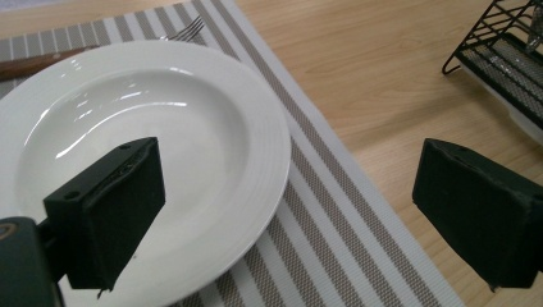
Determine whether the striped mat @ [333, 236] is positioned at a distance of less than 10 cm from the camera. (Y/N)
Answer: N
